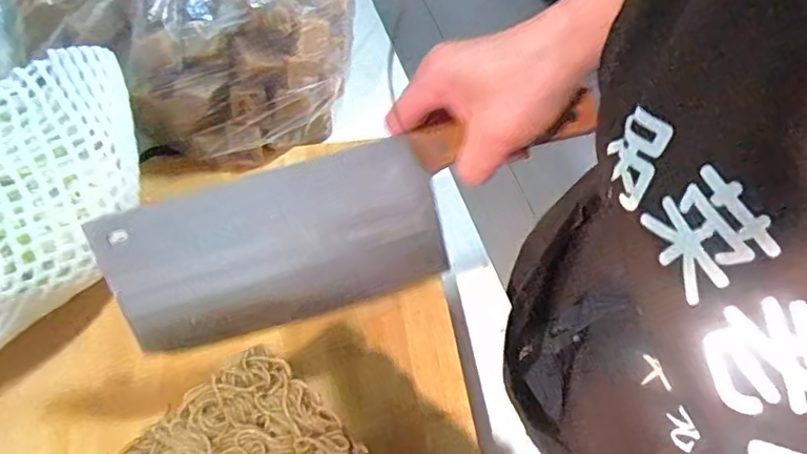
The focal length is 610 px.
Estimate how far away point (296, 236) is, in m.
0.381
